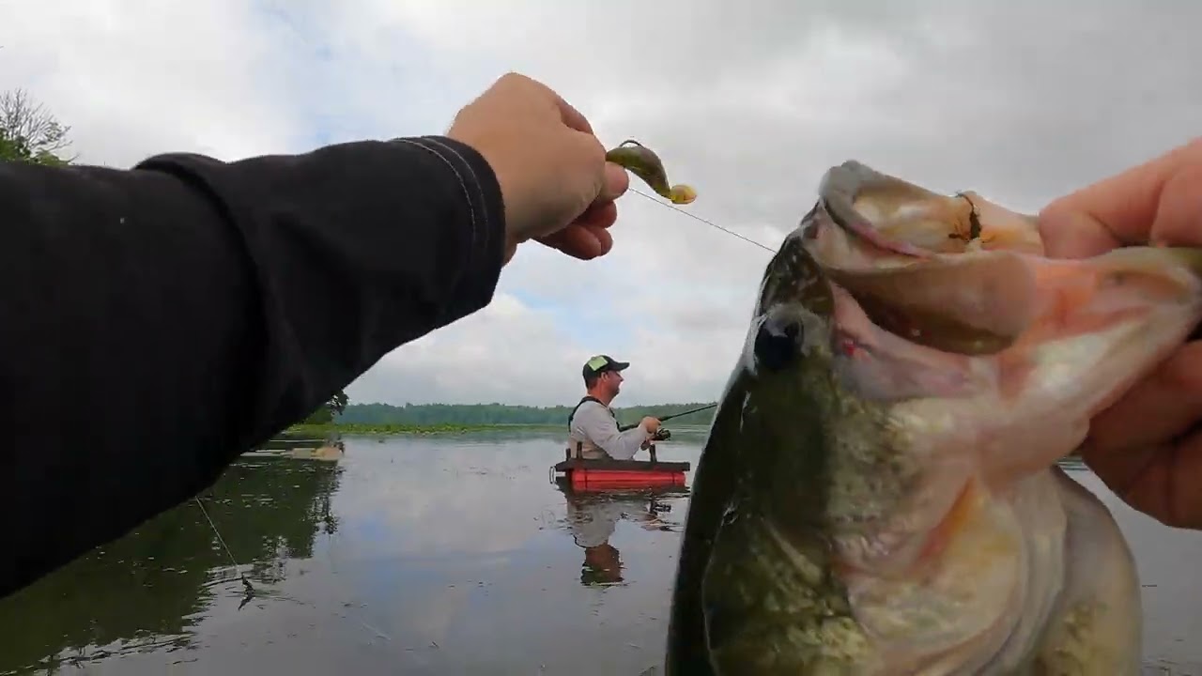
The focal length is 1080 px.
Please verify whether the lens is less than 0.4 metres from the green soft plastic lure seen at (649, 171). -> Nope.
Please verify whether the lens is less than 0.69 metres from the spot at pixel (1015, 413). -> Yep.
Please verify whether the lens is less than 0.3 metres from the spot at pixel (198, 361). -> Nope.
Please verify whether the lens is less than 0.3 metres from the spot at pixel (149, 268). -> Nope.
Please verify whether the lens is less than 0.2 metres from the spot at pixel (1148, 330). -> Nope.
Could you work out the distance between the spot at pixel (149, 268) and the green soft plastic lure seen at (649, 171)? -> 0.418 metres.
